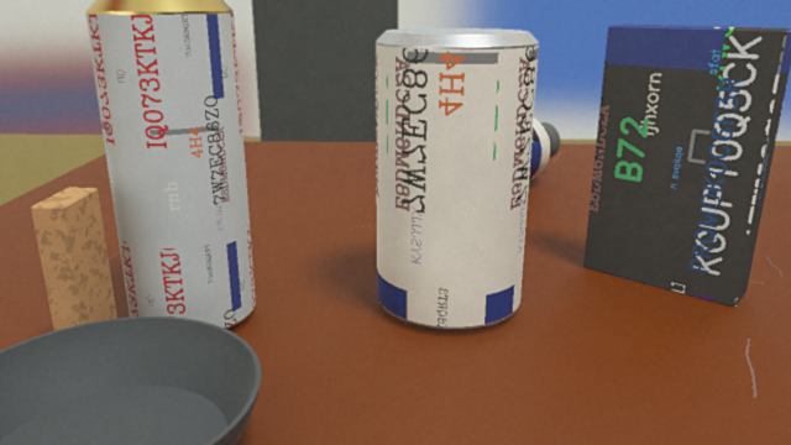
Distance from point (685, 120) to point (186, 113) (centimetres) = 21
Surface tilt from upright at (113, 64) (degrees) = 0
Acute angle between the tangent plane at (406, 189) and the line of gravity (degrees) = 0
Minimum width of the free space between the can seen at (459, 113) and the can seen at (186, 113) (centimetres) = 6
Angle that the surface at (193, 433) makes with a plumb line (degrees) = 90
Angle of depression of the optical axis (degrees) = 19
